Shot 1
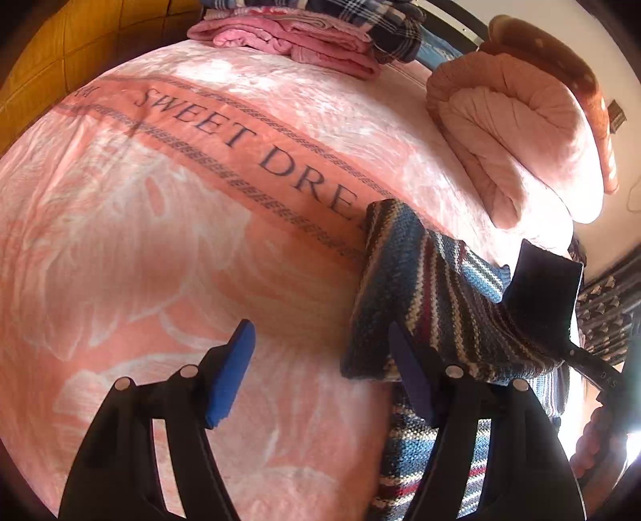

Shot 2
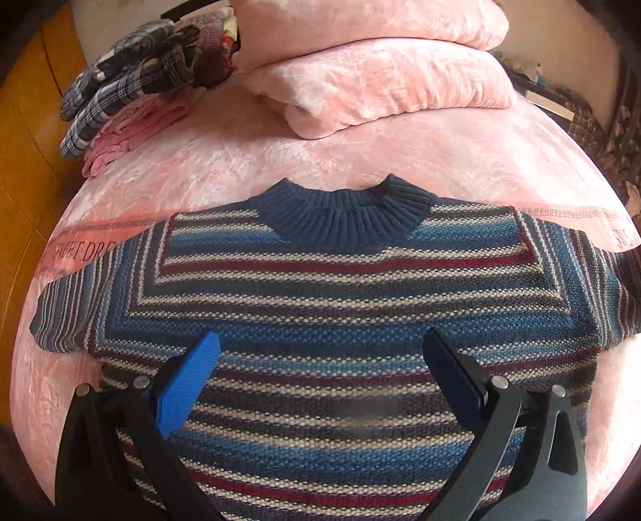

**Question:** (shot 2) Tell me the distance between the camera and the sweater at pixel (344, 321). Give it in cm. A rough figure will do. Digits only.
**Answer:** 19

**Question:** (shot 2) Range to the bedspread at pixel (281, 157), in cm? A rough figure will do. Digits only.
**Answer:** 33

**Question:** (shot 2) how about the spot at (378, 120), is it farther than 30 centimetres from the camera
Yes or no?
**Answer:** yes

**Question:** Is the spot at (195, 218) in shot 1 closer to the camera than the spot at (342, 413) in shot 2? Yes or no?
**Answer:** no

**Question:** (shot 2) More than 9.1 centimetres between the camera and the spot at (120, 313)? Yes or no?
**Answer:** yes

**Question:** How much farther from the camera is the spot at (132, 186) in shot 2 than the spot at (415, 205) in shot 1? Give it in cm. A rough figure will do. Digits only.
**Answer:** 7

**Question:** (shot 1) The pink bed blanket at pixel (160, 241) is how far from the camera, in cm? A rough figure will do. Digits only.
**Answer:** 16

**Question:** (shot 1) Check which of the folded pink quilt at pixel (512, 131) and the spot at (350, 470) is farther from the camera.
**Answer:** folded pink quilt at pixel (512, 131)

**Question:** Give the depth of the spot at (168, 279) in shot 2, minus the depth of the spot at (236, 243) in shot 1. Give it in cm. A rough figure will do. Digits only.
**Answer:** 4

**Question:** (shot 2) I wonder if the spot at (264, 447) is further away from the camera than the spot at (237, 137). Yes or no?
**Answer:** no

